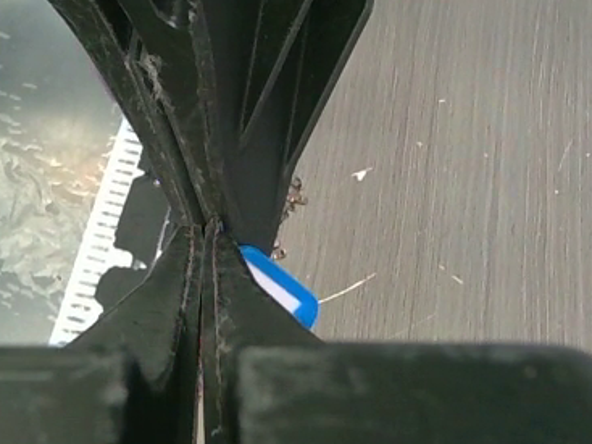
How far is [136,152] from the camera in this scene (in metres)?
0.598

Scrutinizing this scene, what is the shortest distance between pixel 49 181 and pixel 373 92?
336mm

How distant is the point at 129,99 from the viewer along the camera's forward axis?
0.462 feet

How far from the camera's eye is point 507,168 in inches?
25.50

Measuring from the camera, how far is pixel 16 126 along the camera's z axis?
1.934 ft

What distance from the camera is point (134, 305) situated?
9.4 centimetres

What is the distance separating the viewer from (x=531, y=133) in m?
0.664

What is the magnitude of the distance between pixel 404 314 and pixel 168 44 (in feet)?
1.627

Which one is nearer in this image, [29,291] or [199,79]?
[199,79]

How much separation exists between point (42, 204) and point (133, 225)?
8.8cm

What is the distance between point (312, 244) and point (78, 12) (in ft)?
1.572

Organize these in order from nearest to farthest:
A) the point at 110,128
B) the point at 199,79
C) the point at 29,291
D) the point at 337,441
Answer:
the point at 337,441
the point at 199,79
the point at 29,291
the point at 110,128

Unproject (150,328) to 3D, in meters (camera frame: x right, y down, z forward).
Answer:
(-0.020, 0.014, 0.085)

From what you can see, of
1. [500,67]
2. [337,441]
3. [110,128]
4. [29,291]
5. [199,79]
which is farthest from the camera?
[500,67]

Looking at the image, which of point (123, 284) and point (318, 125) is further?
point (318, 125)

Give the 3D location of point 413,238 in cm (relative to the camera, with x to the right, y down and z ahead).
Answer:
(10.7, 1.4, 61.1)

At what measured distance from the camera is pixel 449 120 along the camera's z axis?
656 millimetres

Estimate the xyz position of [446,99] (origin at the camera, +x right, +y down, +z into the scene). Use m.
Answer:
(0.152, -0.126, 0.664)

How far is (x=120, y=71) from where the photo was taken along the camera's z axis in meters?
0.135

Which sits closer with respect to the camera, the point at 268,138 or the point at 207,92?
the point at 207,92

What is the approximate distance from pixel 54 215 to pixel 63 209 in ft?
0.035

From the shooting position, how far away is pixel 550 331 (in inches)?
23.68

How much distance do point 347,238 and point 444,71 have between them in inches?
8.44
